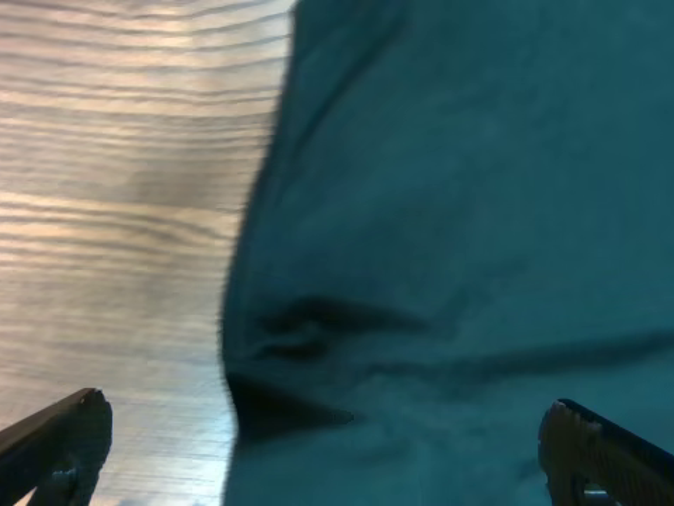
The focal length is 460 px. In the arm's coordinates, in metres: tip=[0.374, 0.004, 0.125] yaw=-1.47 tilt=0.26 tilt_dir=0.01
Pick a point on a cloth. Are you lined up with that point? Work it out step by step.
Cloth: pixel (506, 250)
Where the gripper would land: (321, 272)
Offset right in the image: about 0.091 m
Offset up in the image: about 0.011 m
Image right, in the arm's axes = (cos(yaw), sin(yaw)) = (cos(-1.47), sin(-1.47)) = (0.101, -0.995)
Image up, in the arm's axes = (-sin(yaw), cos(yaw)) = (0.995, 0.101)
Move = offset right * image right + offset up * image up = 0.091 * (0.101, -0.995) + 0.011 * (0.995, 0.101) = (0.020, -0.089) m
New position = tip + move = (0.374, 0.004) + (0.020, -0.089) = (0.394, -0.085) m
Length of the move = sqrt(0.020^2 + (-0.089)^2) = 0.091 m
Lined up (within 0.02 m)? 0.091 >= 0.02, so no
